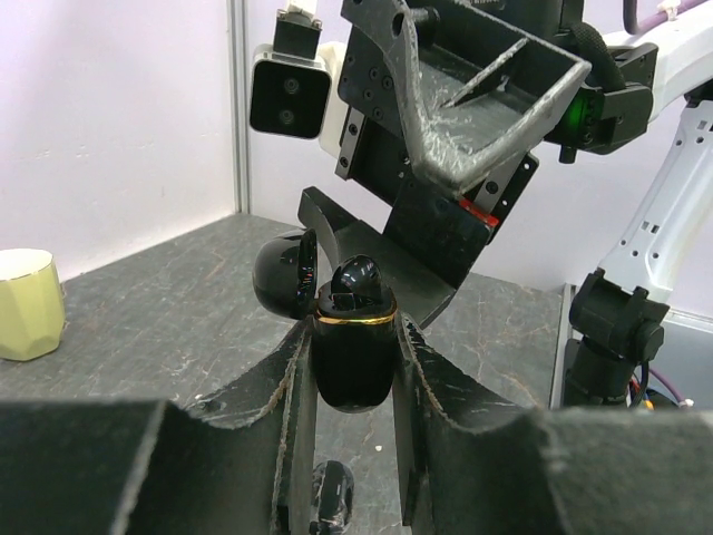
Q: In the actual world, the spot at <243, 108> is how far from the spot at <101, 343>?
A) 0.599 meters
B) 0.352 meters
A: A
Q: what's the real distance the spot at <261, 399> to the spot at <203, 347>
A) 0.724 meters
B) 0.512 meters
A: B
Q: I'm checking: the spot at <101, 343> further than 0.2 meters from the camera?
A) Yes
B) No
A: A
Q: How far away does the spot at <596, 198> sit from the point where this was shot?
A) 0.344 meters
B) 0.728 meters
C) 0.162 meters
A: B
